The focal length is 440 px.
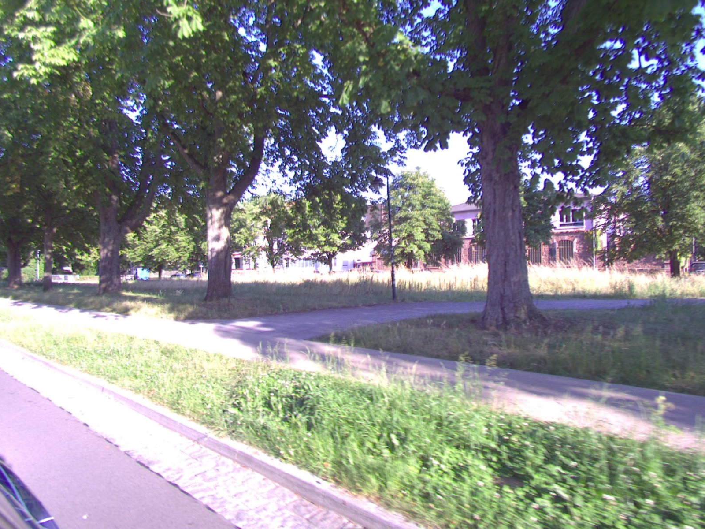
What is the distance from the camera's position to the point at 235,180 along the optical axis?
15914mm

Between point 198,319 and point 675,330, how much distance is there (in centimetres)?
1093

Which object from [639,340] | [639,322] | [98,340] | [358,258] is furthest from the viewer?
[358,258]

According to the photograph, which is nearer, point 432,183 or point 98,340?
point 98,340

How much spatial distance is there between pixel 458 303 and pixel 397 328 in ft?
14.8

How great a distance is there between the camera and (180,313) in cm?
1308

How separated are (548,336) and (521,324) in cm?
81

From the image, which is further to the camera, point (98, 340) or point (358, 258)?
point (358, 258)

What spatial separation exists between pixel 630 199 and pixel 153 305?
25.8 metres

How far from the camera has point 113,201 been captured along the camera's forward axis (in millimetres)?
21670

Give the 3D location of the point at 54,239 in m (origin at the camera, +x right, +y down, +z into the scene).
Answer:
(-21.65, -1.79, 32.27)

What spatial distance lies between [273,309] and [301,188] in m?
6.61

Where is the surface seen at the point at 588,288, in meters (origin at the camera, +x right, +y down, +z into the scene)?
(9.26, 0.92, 17.16)

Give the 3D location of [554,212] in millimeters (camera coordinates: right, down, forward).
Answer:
(4387, -1099, 9489)

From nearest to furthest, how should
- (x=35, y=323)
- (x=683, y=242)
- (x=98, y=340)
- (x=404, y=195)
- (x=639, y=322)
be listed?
(x=639, y=322)
(x=98, y=340)
(x=35, y=323)
(x=683, y=242)
(x=404, y=195)

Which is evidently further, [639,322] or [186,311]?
[186,311]

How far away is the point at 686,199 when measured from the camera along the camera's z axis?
23.4 m

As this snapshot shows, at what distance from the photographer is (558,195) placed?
969 centimetres

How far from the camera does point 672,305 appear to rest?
9.34 meters

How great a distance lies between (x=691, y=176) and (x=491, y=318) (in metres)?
23.5

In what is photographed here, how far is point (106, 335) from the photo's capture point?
9.39m

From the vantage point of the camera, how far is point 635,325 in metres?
6.99

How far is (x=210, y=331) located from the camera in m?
9.91
